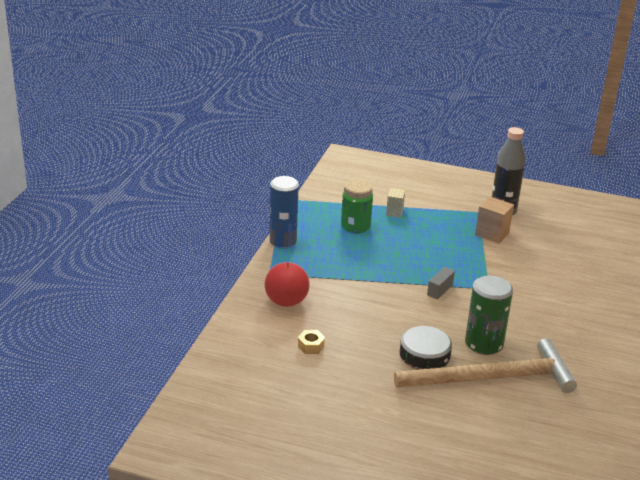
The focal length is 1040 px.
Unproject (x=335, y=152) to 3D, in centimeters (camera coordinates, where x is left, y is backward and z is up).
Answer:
(-3.5, -235.9, 19.8)

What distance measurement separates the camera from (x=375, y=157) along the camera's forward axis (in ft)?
7.699

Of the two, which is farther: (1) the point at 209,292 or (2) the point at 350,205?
(1) the point at 209,292

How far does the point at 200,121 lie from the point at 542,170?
131.6 centimetres

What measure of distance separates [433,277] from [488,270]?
0.472 feet

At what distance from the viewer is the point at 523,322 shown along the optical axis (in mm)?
1840

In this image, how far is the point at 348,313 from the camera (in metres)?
1.840

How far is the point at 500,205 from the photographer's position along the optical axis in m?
2.049

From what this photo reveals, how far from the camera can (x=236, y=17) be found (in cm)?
503.2

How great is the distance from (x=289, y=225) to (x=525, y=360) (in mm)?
526

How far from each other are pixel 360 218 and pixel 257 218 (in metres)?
1.444

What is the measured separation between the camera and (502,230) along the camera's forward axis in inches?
80.51

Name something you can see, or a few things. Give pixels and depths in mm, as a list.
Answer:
- bottle (510, 169): 2093 mm

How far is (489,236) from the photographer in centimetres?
206.0

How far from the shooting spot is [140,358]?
281.3cm

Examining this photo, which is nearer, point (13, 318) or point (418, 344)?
point (418, 344)

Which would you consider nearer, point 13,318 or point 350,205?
point 350,205

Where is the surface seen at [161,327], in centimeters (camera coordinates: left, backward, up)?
(44.5, -293.3, -24.6)
